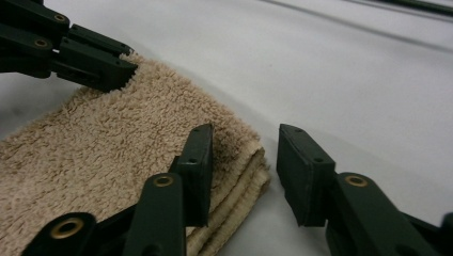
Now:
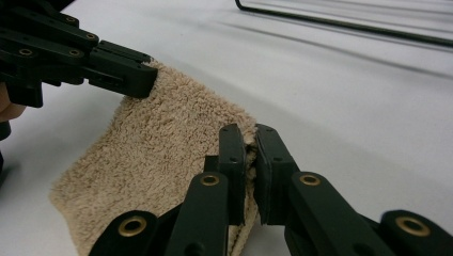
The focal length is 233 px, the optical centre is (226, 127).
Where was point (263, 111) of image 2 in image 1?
[232, 85]
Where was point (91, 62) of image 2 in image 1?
moved
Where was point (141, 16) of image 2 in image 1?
out of view
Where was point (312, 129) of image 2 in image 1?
[289, 108]
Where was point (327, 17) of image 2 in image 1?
out of view
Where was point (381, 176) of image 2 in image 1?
[367, 164]
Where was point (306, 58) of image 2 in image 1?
[285, 24]
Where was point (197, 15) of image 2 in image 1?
out of view
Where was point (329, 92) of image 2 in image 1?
[310, 64]
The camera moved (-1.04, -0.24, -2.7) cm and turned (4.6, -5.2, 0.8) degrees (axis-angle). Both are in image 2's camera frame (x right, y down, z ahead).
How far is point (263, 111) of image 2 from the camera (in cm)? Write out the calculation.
Same point in image 1: (232, 85)
Lens distortion: small
With the camera's turn undone = (232, 85) rotated by (-4.6, 5.2, -0.8) degrees = (253, 104)
Disparity in x = 253 - 263 = -10 px
Pixels from centre = 253 - 226 = 27 px
Depth = (focal length * move right - pixels from centre * move ahead) / disparity = (233 * (-1.04) - 27 * (-2.7)) / (-10) = (-242.32 - (-72.9)) / (-10) = -169.42 / (-10) = 16.9 cm
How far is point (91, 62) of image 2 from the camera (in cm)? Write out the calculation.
Same point in image 1: it moved, so can't triangulate
Estimated depth ≈ 13.8 cm
